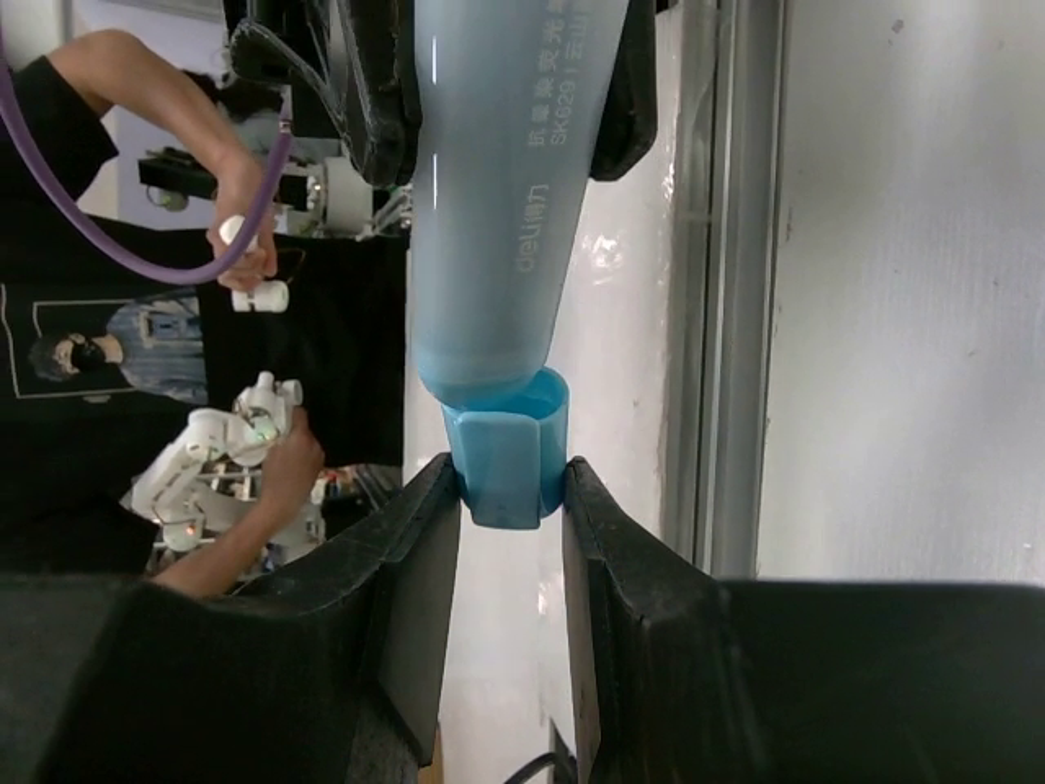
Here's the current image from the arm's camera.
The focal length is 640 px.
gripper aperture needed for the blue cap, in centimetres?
About 2.3 centimeters across.

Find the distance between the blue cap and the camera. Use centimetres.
I'd say 12.7 centimeters.

